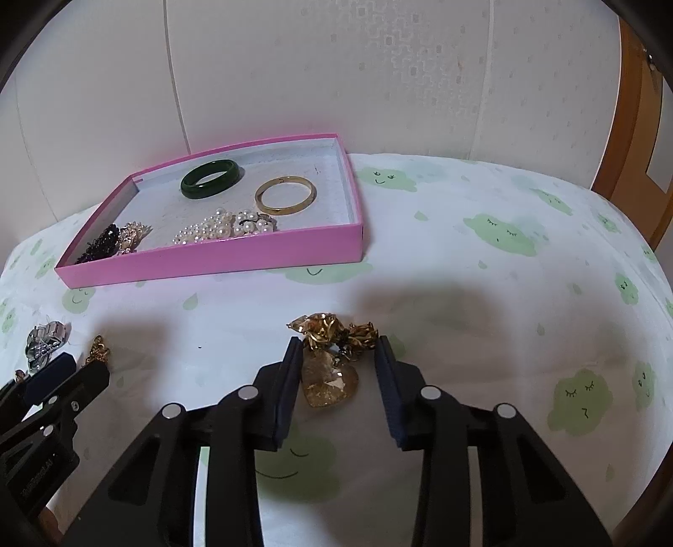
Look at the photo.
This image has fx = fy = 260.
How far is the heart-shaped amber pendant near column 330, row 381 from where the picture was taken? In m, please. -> Somewhere near 0.110 metres.
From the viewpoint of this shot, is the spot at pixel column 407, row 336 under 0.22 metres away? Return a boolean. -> True
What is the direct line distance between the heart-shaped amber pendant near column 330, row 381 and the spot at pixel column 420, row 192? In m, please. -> Best guess: 0.193 metres.
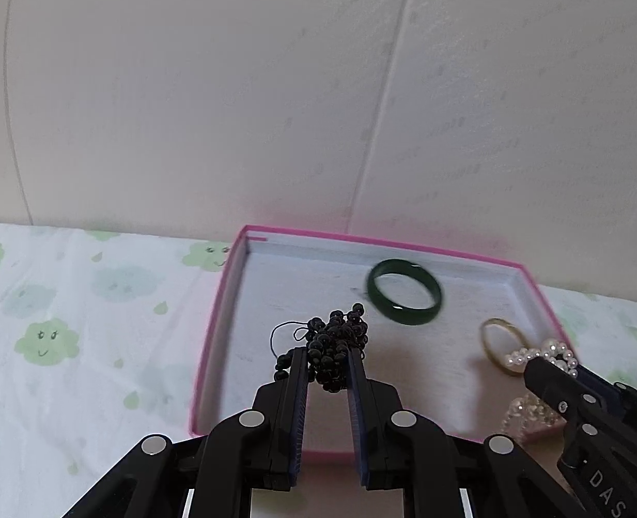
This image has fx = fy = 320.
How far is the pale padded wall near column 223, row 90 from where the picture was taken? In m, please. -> Somewhere near 0.220 metres.
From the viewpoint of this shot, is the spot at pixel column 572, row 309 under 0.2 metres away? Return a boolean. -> False
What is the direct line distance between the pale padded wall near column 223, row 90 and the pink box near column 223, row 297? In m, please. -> Best guess: 0.160 metres.
